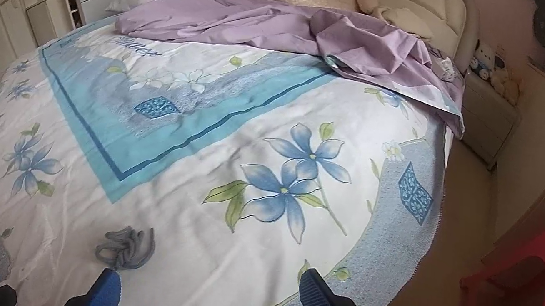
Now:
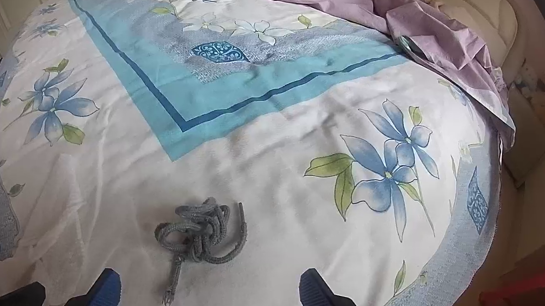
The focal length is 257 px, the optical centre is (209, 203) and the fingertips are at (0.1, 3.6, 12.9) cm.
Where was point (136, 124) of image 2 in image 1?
[88, 179]
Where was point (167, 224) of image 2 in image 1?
[101, 245]
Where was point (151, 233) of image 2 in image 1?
[94, 253]
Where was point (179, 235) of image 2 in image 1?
[110, 252]
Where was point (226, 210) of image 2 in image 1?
[141, 234]
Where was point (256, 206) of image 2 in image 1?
[164, 229]
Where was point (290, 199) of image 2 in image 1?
[189, 222]
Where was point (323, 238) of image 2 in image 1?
[214, 247]
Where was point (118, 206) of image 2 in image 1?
[77, 238]
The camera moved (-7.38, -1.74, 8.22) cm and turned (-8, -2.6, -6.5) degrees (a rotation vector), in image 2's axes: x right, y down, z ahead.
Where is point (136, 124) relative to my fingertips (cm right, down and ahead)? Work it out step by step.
Same point in image 1: (88, 179)
Lens distortion: too large to triangulate
Depth ≈ 26.5 cm
Right of the camera ≈ -8.1 cm
Down from the camera ≈ -8.7 cm
Offset = (right, down, depth) - fingertips = (-8.1, -8.7, 26.5) - (0.1, 3.6, 12.9) = (-8.2, -12.3, 13.6) cm
Between the fingers? no
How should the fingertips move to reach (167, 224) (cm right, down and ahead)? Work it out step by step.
Same point in image 1: (101, 245)
Lens distortion: too large to triangulate
Depth ≈ 17.5 cm
Right of the camera = (x - centre x) * depth / focal length = (167 - 209) * 17.5 / 257 = -2.9 cm
Down from the camera = (y - centre y) * depth / focal length = (224 - 203) * 17.5 / 257 = 1.4 cm
Offset = (right, down, depth) - fingertips = (-2.9, 1.4, 17.5) - (0.1, 3.6, 12.9) = (-3.0, -2.2, 4.6) cm
Between the fingers? no
